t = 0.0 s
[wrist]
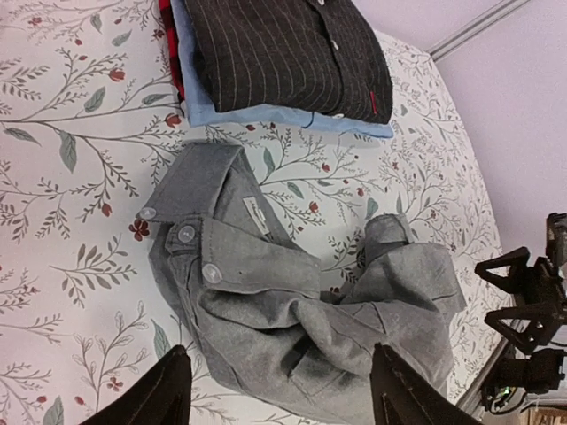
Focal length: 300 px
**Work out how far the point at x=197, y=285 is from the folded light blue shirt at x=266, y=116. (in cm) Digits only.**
16.8

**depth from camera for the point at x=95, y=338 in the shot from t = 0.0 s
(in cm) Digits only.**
18.1

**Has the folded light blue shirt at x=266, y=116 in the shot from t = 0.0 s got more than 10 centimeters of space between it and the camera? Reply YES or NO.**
YES

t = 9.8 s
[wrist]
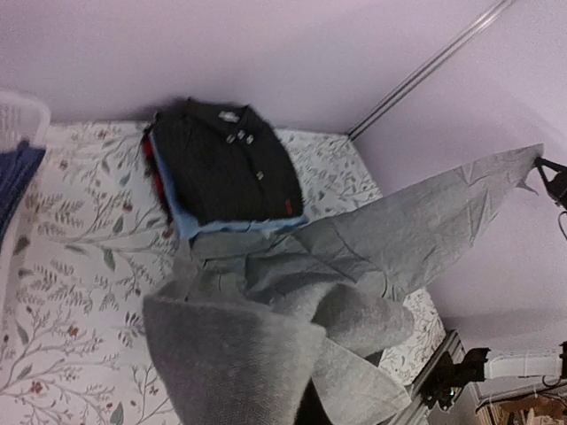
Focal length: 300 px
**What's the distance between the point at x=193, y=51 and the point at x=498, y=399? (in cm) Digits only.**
123.6

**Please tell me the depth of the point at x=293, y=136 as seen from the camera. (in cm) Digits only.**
76.4

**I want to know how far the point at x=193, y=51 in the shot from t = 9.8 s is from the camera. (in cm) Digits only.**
43.3

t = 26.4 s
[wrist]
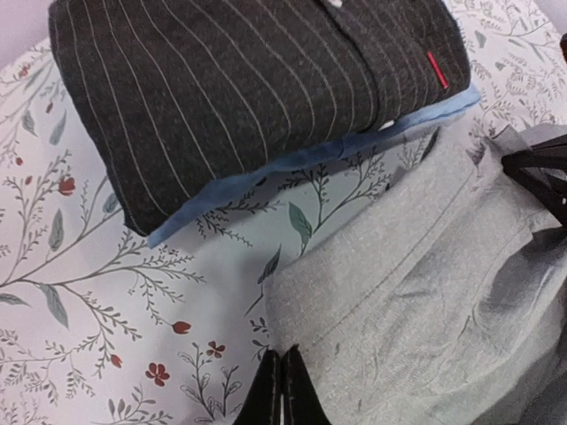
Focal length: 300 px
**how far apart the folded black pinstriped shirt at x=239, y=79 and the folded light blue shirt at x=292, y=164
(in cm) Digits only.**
6.0

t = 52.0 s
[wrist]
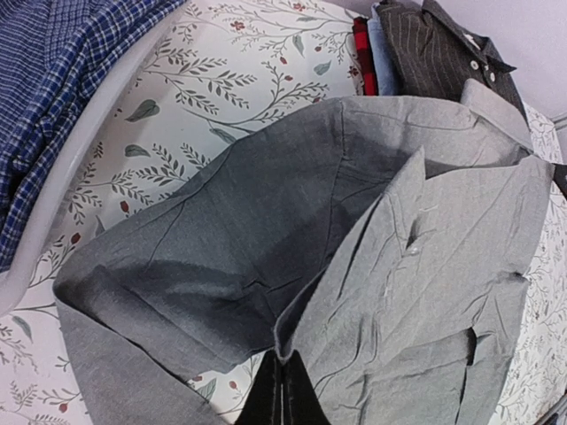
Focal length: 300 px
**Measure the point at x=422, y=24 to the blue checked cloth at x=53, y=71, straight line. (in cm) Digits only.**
33.6

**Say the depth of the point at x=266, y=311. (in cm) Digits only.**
23.5

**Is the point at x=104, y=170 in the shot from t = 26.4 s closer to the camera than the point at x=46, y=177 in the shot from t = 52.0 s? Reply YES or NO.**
NO

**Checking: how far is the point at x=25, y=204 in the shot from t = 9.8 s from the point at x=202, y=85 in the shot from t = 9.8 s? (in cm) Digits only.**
36.6

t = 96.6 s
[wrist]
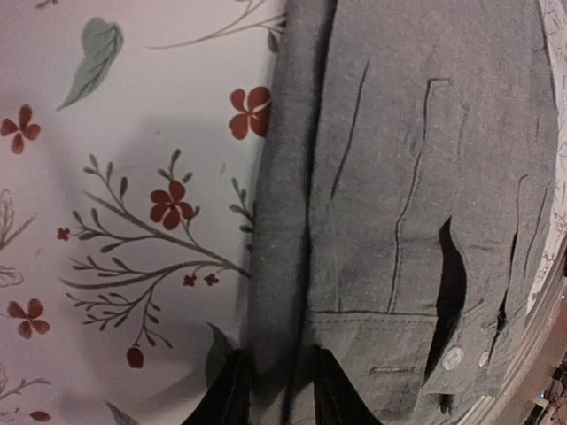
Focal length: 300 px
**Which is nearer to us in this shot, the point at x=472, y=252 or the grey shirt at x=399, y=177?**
grey shirt at x=399, y=177

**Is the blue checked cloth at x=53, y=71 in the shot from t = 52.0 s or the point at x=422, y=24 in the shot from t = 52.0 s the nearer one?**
blue checked cloth at x=53, y=71 in the shot from t = 52.0 s

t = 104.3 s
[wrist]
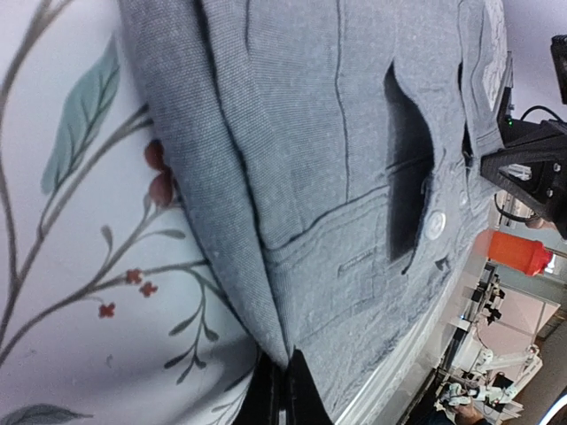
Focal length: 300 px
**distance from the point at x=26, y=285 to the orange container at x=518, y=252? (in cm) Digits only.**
85.2

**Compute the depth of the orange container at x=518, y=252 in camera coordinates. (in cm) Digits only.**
59.1

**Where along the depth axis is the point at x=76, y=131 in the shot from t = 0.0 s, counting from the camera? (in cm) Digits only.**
20.9

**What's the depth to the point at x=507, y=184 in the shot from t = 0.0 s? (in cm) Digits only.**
59.0

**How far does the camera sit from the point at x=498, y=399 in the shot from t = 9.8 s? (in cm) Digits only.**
66.2

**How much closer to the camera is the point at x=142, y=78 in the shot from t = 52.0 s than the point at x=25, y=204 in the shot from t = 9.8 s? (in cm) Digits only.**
7.5

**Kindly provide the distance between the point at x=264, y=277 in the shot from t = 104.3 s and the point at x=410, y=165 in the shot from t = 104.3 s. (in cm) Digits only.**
8.3

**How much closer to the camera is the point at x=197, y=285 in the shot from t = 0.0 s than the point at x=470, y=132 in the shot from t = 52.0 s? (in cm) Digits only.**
7.0

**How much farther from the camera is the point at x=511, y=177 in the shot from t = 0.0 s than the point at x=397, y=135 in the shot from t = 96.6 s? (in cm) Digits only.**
46.9

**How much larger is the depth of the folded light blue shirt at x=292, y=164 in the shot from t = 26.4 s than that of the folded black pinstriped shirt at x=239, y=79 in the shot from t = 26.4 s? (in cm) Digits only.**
4.8

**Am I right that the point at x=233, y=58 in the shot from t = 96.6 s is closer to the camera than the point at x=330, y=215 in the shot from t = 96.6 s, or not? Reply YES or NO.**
YES

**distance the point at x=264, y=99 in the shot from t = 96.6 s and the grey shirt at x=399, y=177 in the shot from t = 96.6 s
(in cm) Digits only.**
6.1

